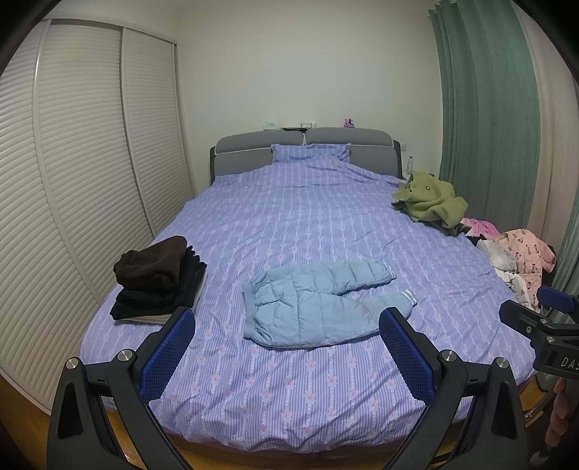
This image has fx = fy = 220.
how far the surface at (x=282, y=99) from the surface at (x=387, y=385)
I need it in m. 2.457
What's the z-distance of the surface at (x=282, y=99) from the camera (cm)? 197.9
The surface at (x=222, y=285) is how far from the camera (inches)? 29.6
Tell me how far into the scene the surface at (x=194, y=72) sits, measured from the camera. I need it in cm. 181.2
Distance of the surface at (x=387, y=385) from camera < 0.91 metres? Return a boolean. true
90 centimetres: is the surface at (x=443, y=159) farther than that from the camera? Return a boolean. true
